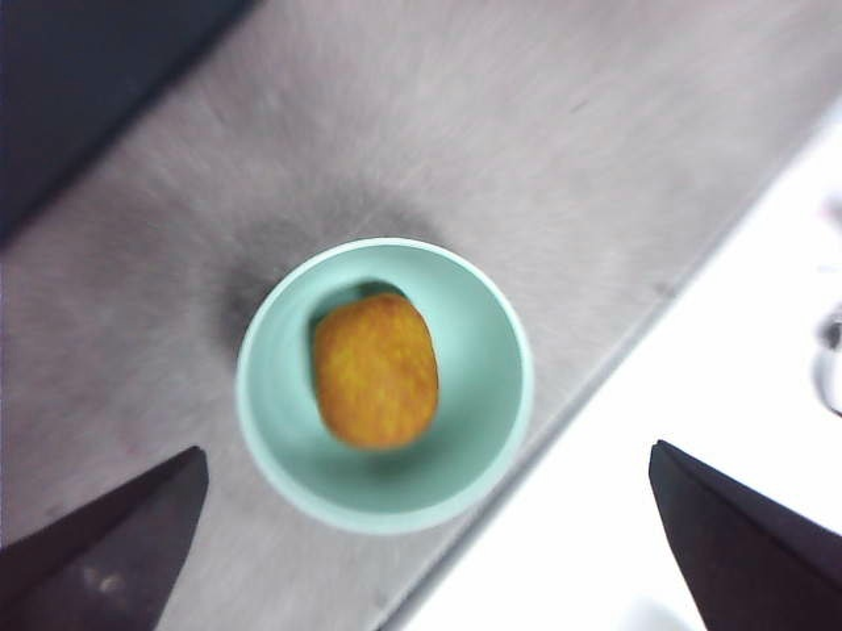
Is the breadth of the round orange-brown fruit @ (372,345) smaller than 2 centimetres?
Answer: No.
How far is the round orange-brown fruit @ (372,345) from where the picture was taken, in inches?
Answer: The round orange-brown fruit @ (372,345) sits about 10.2 inches away.
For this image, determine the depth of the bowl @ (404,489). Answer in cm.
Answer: It's roughly 26.4 centimetres from the lens.
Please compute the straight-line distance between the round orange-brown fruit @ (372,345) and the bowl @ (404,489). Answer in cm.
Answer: Best guess: 6.6 centimetres.
